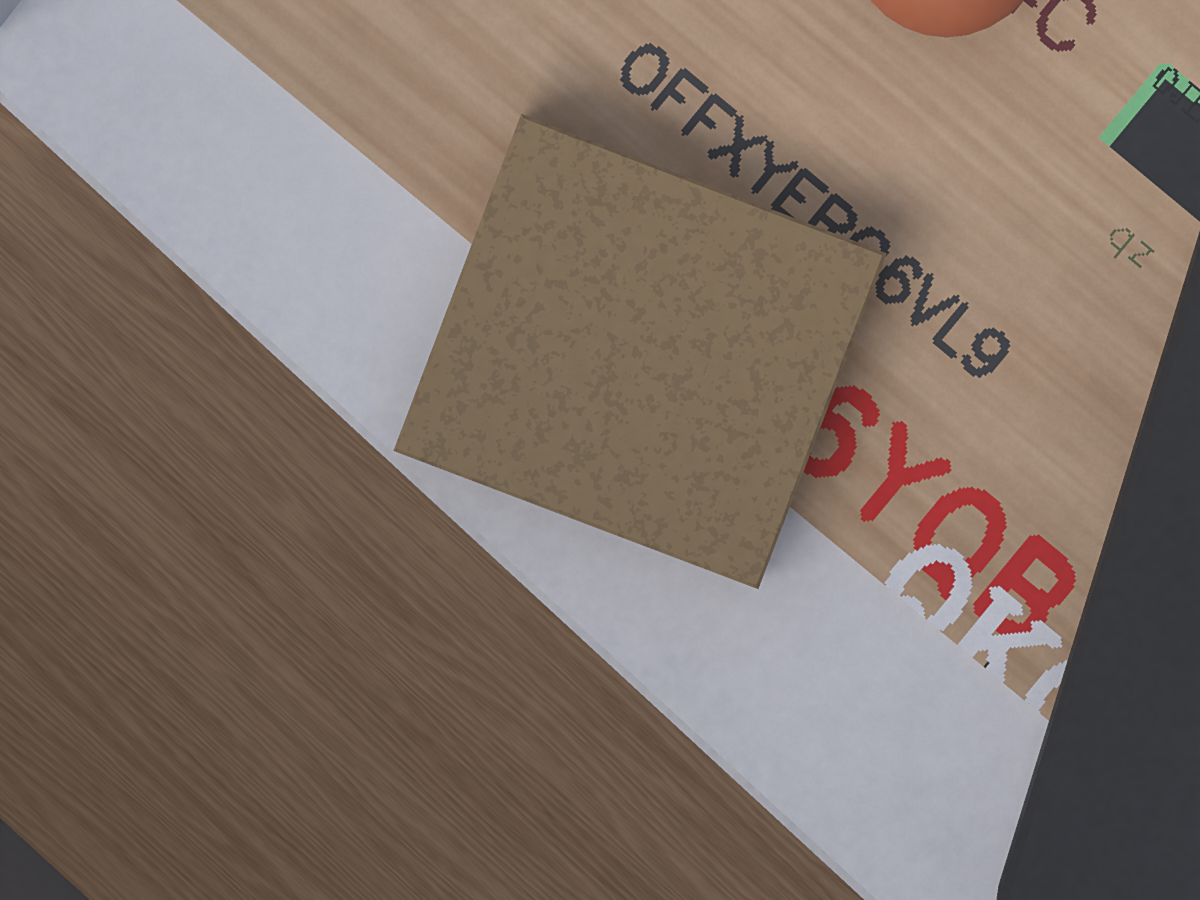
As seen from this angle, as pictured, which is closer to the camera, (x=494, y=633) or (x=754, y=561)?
(x=754, y=561)

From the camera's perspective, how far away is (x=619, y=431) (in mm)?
1010

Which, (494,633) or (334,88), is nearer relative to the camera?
(334,88)

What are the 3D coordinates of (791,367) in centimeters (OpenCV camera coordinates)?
(4.2, -1.8, 101.1)

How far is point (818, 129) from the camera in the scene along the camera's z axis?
103.4cm

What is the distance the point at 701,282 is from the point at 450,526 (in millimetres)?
874

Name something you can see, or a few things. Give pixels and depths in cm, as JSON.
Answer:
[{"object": "box", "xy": [639, 351], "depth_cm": 101.0}]

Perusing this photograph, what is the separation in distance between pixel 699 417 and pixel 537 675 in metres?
0.88

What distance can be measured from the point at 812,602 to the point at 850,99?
114 millimetres

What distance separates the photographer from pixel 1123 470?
1.04 meters

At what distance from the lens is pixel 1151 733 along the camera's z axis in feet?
3.38

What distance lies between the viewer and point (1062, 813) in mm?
1031

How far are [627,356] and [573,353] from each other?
0.01 m

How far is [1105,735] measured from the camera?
3.380 ft

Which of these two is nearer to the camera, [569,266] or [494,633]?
[569,266]

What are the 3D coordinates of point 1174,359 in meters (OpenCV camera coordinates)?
(0.128, -0.020, 1.028)

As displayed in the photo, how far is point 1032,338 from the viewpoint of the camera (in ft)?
3.40

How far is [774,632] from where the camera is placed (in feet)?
3.41
